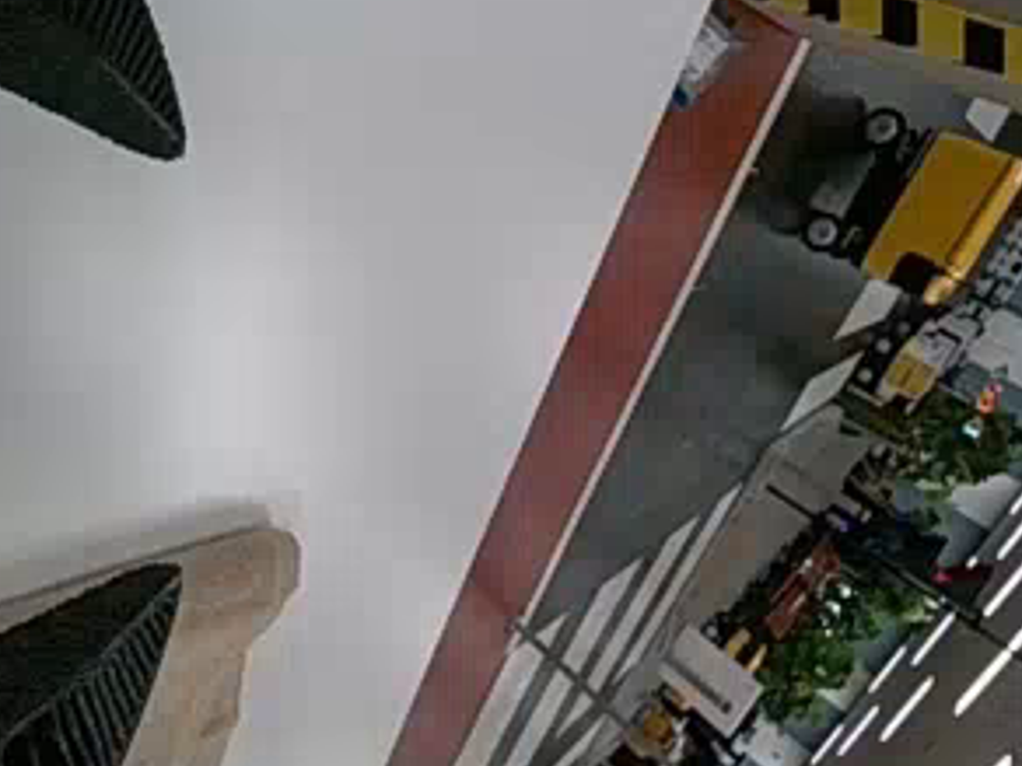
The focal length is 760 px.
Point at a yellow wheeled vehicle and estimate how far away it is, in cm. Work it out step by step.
Position in the image: (908, 204)
Opposite edges: (876, 278), (947, 134)
Size in pixels = sqrt((947 - 876)^2 + (278 - 134)^2) = 161 px
True size: about 70.4 cm
Distance = focal length * true size / size in pixels = 760 * 70.4 / 161 = 332.3 cm
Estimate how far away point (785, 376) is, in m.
5.069
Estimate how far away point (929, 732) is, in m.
7.427
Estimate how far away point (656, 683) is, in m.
7.261
